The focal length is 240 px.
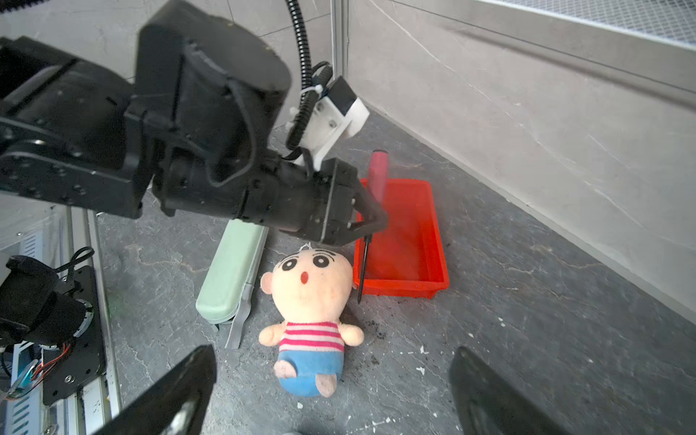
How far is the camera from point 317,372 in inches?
11.15

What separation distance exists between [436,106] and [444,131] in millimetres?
55

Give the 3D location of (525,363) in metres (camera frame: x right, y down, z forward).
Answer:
(0.260, 0.188, 0.331)

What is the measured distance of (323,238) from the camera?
0.20m

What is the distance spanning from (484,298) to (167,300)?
1.703ft

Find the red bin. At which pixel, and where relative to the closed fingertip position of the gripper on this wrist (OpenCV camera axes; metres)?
[436,241], offset (0.160, -0.014, 0.284)

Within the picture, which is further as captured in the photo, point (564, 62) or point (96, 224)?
point (96, 224)

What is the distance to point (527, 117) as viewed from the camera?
428 millimetres

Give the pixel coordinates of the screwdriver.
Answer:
[377,174]

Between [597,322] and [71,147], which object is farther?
[597,322]

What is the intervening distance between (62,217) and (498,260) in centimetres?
88.1

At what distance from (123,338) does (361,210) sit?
429 millimetres

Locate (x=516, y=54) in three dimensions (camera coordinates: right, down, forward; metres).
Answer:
(0.301, -0.250, 0.402)

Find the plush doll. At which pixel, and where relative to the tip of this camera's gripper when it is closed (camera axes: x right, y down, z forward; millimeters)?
(309, 294), offset (-32, 44, 221)

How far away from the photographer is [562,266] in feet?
1.33

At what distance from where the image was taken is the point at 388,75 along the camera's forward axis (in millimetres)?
645

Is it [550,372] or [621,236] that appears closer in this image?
[550,372]

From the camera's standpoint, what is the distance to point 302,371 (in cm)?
28.5

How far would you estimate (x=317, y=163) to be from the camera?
0.21m

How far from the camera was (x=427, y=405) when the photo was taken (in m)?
0.31
